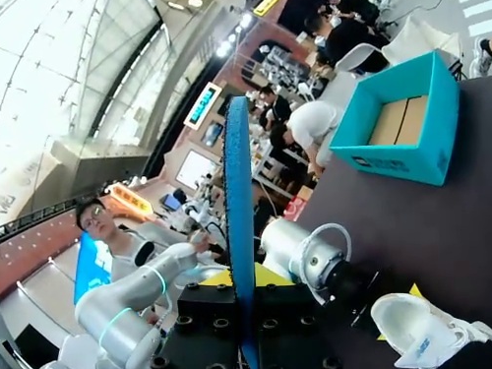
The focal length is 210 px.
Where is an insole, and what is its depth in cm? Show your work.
Position in the image: (238, 240)
Opposite edges: (228, 241), (253, 240)
Size in the image = √((253 − 228)² + (241 − 240)²) = 25 px
Actual size ≈ 1.0 cm
Depth = focal length × actual size / size in the image = 210 × 1.0 / 25 = 8.4 cm
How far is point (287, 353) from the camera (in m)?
0.05
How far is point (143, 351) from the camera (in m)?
0.26
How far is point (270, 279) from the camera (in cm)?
9.4
